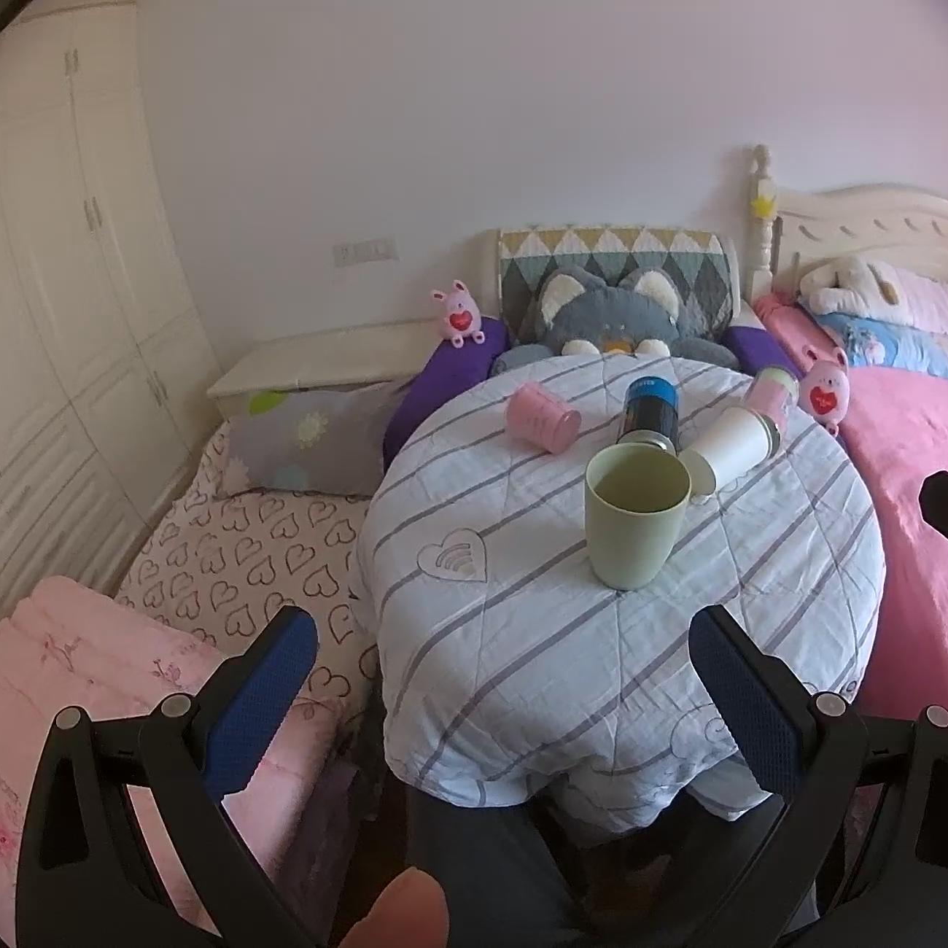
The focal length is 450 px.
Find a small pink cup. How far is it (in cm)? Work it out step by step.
Position in the image: (539, 416)
Edge pixels: (509, 398), (572, 442)
Span in the image = sqrt((572 - 509)^2 + (442 - 398)^2) = 77 px
Real span: about 8.5 cm
Distance from the camera = focal length * real span / span in the image = 450 * 8.5 / 77 = 49.7 cm
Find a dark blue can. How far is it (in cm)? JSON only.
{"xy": [649, 402], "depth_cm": 46.0}
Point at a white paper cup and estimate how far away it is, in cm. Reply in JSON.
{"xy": [734, 443], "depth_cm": 40.5}
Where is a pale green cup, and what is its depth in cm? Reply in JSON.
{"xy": [637, 488], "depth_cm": 35.3}
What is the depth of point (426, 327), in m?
1.52
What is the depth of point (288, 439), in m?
1.18
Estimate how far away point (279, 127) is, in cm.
108.7
